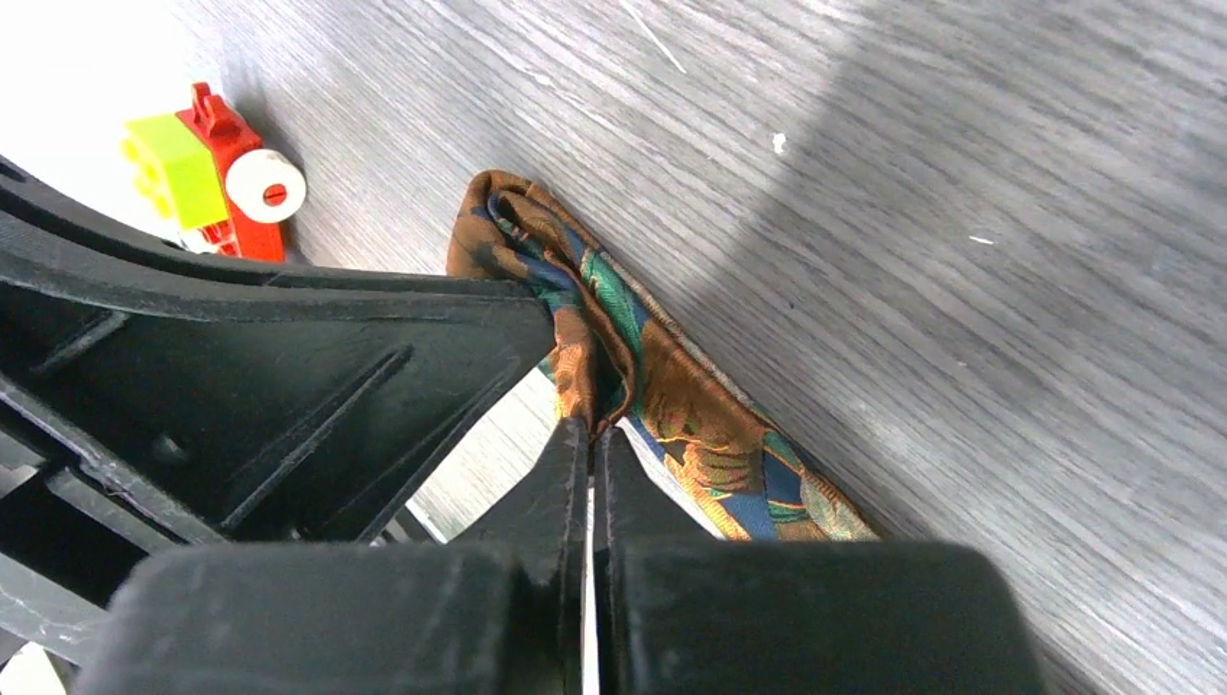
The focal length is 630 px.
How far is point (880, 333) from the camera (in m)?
0.113
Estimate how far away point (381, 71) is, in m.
0.184
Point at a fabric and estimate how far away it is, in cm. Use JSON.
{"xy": [628, 369], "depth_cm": 15.2}
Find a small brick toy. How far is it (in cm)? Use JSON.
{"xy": [223, 184], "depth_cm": 24.3}
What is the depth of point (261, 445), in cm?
12.5
